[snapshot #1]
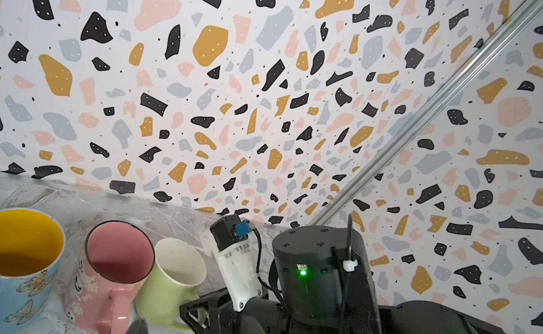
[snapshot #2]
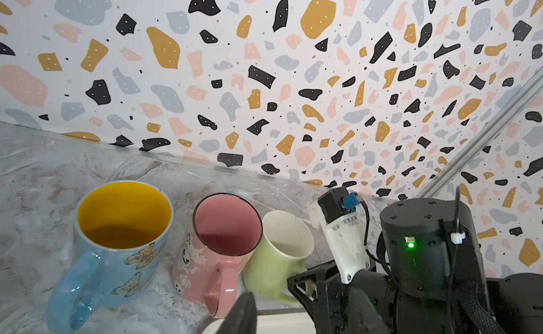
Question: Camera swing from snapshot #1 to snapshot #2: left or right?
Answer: Left.

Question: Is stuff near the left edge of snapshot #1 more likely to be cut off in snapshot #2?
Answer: No.

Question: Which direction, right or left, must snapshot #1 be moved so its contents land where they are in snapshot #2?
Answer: Right.

